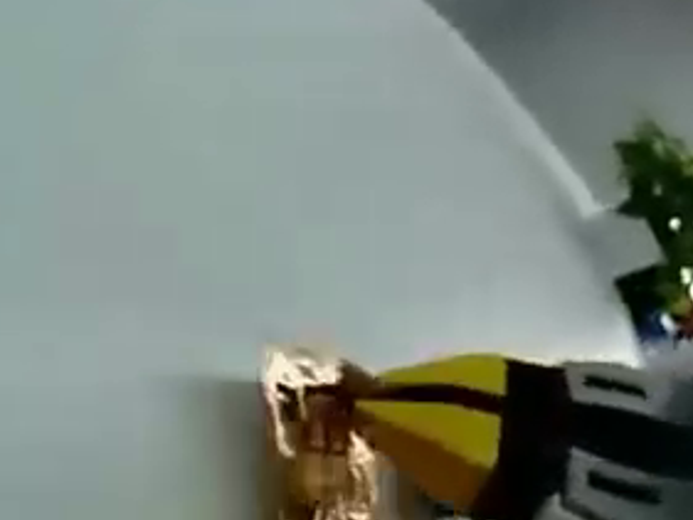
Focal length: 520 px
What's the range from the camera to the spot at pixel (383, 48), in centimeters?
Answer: about 47.7cm
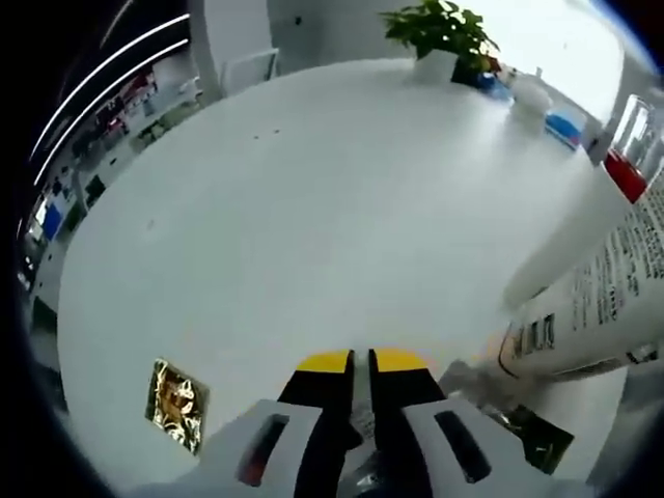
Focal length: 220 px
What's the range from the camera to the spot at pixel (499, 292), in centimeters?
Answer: about 14.3cm
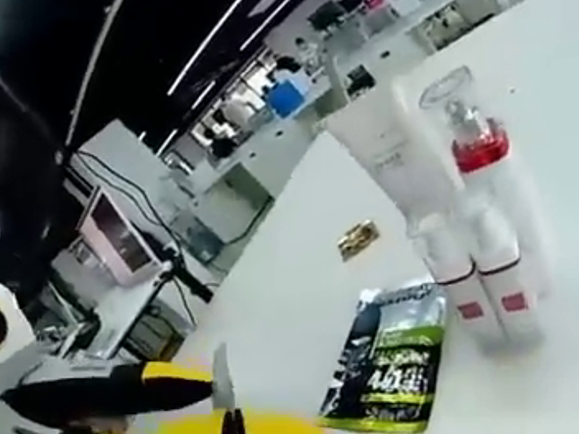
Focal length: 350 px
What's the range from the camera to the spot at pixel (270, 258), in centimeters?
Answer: about 70.3cm
